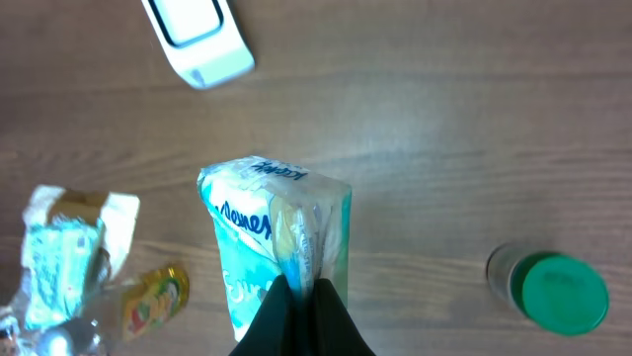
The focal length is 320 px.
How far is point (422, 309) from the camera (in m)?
0.36
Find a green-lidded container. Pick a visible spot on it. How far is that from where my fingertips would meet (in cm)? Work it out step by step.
Where the fingertips would meet: pixel (312, 294), depth ≈ 9.5 cm
Green-lidded container: pixel (543, 281), depth ≈ 26.7 cm
Ahead = object depth - fingertip depth = 26.7 - 9.5 = 17.2 cm
Right of the fingertips ≈ 19.4 cm
Down from the fingertips ≈ 5.3 cm
Distance = sqrt(ahead^2 + right^2 + down^2) = sqrt(17.2^2 + 19.4^2 + 5.3^2) = 26.5 cm
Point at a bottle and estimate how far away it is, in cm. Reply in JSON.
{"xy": [134, 306], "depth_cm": 31.2}
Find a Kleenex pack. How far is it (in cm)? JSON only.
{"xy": [279, 207], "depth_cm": 9.1}
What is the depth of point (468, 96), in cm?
36.6
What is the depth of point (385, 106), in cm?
38.1
